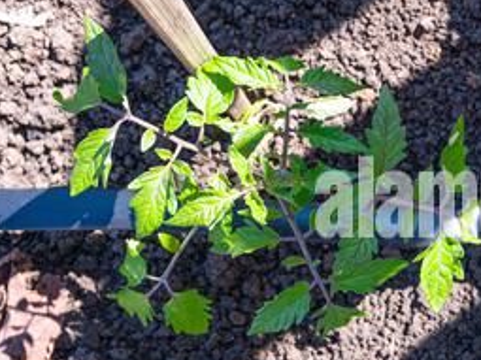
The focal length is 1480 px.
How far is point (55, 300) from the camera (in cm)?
77.2
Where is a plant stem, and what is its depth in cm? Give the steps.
Position in the image: (304, 249)
Edges: (278, 196), (331, 304)
Size in the image = sqrt((331 - 278)^2 + (304 - 196)^2) = 120 px
Actual size ≈ 5.4 cm
Distance = focal length * actual size / size in the image = 1480 * 5.4 / 120 = 66.6 cm
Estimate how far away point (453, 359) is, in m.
0.753
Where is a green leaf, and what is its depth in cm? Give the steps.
Position in the image: (385, 134)
Edges: (383, 172), (385, 87)
Size in the image = sqrt((385 - 383)^2 + (172 - 87)^2) = 85 px
Actual size ≈ 3.6 cm
Distance = focal length * actual size / size in the image = 1480 * 3.6 / 85 = 62.7 cm
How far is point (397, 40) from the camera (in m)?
0.772
